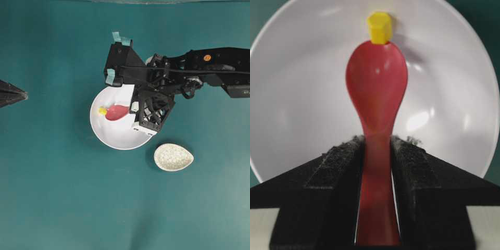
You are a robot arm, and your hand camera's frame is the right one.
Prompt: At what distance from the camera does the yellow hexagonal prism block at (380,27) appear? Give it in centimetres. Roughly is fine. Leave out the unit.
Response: 19

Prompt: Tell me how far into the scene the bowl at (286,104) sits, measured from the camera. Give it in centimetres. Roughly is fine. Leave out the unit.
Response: 22

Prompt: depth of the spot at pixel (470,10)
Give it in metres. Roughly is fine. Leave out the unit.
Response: 0.24

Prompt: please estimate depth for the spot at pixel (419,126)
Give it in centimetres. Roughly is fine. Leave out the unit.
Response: 23

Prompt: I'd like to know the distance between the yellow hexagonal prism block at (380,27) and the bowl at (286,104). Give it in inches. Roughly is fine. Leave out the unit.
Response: 3

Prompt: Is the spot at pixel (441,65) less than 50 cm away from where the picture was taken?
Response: Yes.

